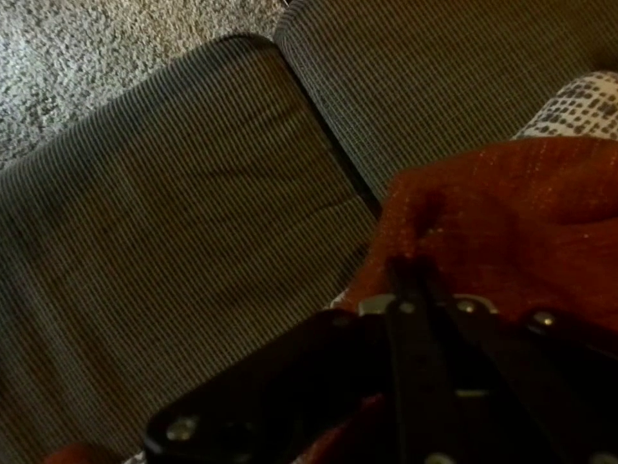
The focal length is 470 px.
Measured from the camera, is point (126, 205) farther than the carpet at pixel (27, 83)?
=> no
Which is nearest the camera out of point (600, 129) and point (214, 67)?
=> point (600, 129)
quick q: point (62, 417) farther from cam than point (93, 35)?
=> no
